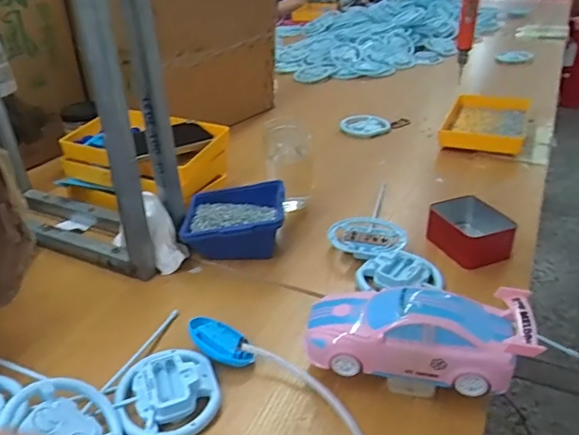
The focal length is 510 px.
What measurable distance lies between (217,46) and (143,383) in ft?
2.311

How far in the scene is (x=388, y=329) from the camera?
47.3 centimetres

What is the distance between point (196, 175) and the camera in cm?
75.8

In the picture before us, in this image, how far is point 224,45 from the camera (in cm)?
100.8

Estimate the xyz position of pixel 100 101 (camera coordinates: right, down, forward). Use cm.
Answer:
(-20.8, -12.7, 55.5)

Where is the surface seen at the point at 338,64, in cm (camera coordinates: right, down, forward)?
(13.1, -41.0, 138.3)

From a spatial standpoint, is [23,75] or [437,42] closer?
[23,75]

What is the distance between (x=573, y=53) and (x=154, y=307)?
166.7 centimetres

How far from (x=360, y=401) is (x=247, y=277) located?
0.241 metres

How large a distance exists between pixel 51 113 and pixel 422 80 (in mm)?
880

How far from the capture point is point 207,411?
486 mm

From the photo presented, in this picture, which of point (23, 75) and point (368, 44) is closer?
point (23, 75)

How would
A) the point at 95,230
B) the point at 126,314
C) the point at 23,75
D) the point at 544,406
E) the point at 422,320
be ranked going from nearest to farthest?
the point at 422,320 → the point at 126,314 → the point at 95,230 → the point at 23,75 → the point at 544,406

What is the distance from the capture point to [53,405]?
448mm

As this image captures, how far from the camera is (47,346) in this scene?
1.936ft

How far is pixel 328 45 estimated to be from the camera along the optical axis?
4.824 ft

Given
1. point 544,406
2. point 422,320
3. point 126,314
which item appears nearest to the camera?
point 422,320

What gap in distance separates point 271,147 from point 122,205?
0.836ft

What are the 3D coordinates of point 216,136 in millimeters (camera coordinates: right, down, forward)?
(-118, -130, 821)

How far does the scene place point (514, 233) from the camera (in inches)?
26.19

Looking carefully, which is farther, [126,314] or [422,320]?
[126,314]

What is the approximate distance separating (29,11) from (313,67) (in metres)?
0.740

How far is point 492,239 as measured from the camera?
669 millimetres
